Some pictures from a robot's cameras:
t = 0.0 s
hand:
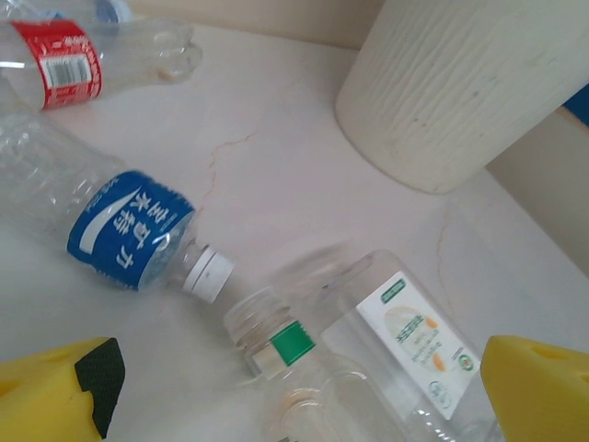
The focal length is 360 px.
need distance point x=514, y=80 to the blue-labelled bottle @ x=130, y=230 About 0.357m
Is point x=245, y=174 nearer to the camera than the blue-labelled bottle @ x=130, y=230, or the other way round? The blue-labelled bottle @ x=130, y=230
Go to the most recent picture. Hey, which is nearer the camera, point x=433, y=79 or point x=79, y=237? Point x=79, y=237
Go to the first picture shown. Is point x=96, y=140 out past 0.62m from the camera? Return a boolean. False
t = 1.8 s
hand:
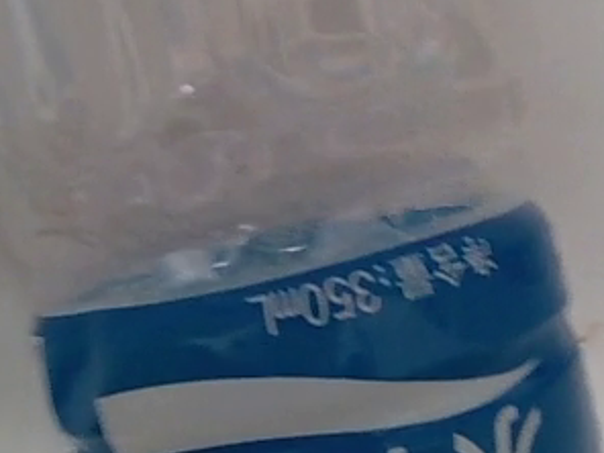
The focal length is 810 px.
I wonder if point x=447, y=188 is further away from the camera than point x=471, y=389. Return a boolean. True
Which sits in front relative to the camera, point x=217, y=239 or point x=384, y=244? Point x=384, y=244
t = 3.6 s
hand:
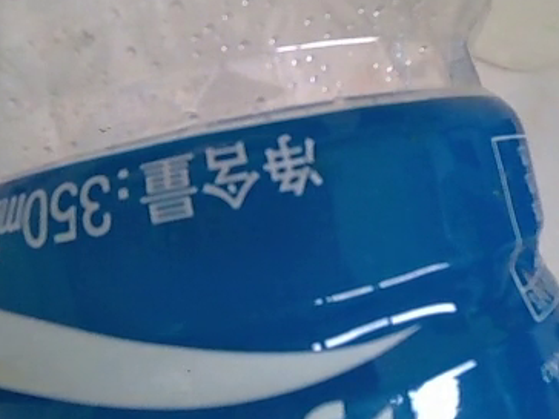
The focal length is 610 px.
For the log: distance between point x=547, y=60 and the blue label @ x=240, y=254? About 0.382m
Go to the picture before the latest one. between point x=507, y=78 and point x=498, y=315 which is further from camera Point x=507, y=78
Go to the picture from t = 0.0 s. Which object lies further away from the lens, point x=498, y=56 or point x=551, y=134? Point x=551, y=134
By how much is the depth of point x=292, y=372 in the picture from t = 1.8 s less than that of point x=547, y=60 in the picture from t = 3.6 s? 0.308m
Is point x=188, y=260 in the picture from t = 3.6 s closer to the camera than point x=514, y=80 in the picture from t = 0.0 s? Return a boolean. True
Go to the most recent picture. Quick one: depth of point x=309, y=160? About 0.062m
